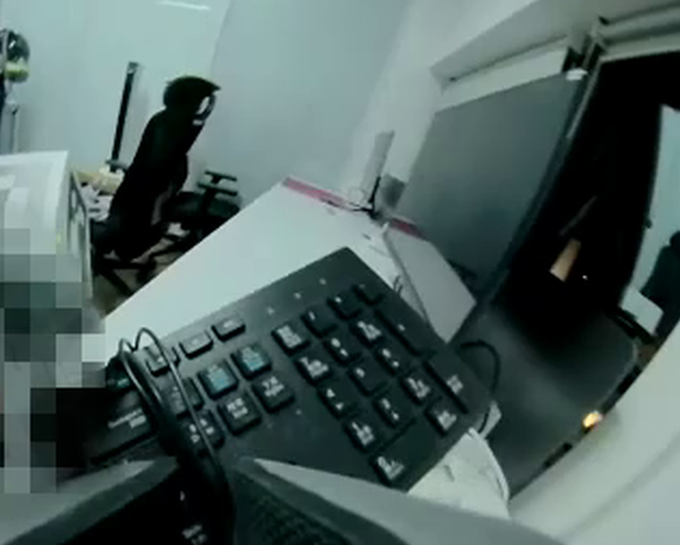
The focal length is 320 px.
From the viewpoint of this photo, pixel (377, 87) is 2.25 m away.
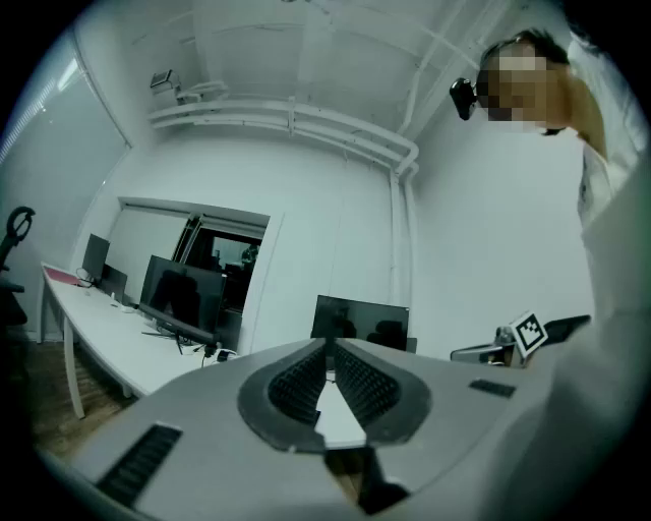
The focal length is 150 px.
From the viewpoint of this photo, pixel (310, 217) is 1.25 m away.
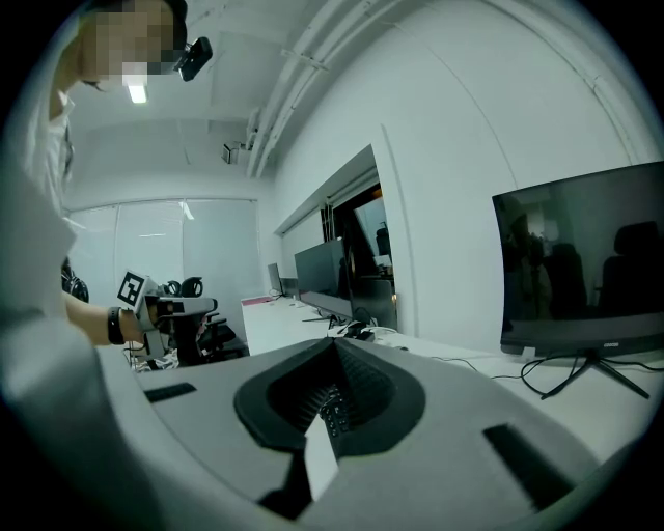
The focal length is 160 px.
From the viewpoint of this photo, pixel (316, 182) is 1.29 m away.
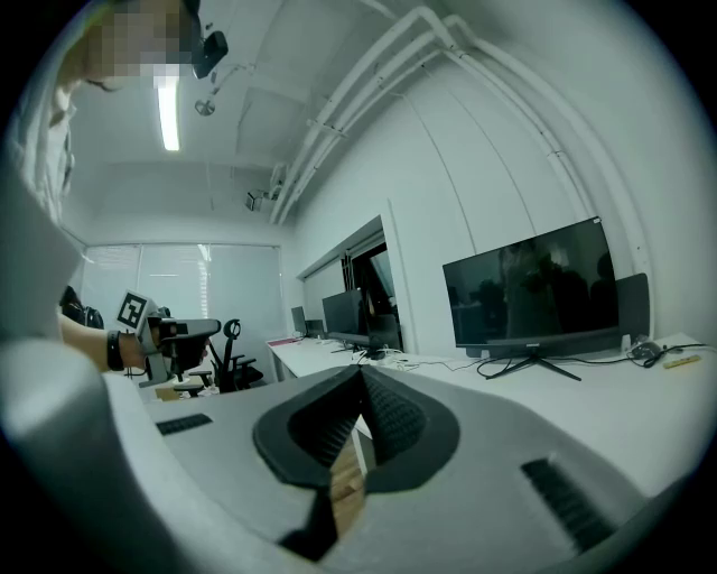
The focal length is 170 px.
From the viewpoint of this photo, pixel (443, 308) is 0.90 m away.
